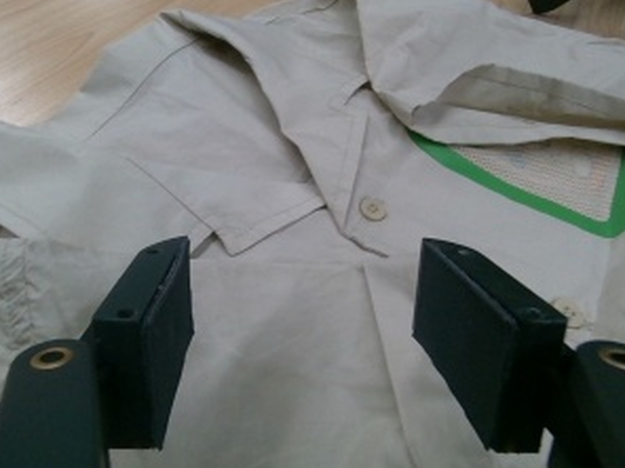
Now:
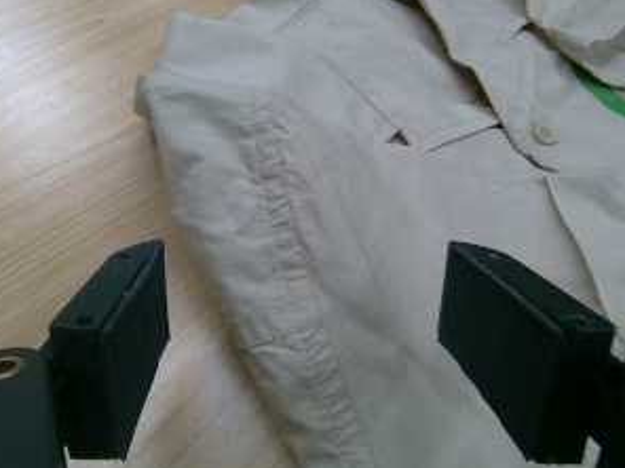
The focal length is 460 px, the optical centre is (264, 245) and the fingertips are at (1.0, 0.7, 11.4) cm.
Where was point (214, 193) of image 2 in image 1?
out of view
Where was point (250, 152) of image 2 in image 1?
[2, 316]
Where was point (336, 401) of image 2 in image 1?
out of view
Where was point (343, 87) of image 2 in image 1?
[154, 191]
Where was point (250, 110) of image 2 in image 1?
[0, 269]
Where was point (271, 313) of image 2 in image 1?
out of view
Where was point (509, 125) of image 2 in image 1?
[333, 206]
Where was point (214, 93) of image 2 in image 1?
out of view
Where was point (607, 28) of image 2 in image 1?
[432, 88]
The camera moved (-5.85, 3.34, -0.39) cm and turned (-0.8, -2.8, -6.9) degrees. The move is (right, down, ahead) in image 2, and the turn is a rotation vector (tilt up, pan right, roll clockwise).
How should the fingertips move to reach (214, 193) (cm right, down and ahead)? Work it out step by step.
In image 1: out of view, so can't triangulate
Depth by eye: about 12.0 cm
Right of the camera = (x - centre x) * depth / focal length = (214 - 264) * 12.0 / 460 = -1.3 cm
Down from the camera = (y - centre y) * depth / focal length = (193 - 245) * 12.0 / 460 = -1.4 cm
Offset = (right, down, depth) - fingertips = (-1.3, -1.4, 12.0) - (1.0, 0.7, 11.4) = (-2.3, -2.1, 0.6) cm
Would the fingertips close on that exact spot? no
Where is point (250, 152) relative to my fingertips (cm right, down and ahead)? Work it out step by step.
In image 1: (2, 316)
Lens distortion: small
With the camera's turn undone = (2, 316) rotated by (0.8, 2.8, 6.9) degrees = (25, 278)
Parallax in x = 25 - 250 = -225 px
Pixels from centre = 25 - 264 = -239 px
Depth = (focal length * move right - pixels from centre * move ahead) / parallax = (460 * (-5.85) - (-239) * (-0.39)) / (-225) = (-2691 - 93.21) / (-225) = -2784.21 / (-225) = 12.4 cm
Right of the camera = (x - centre x) * depth / focal length = (250 - 264) * 12.4 / 460 = -0.4 cm
Down from the camera = (y - centre y) * depth / focal length = (152 - 245) * 12.4 / 460 = -2.5 cm
Offset = (right, down, depth) - fingertips = (-0.4, -2.5, 12.4) - (1.0, 0.7, 11.4) = (-1.4, -3.2, 1.0) cm
Would the fingertips close on that exact spot? no
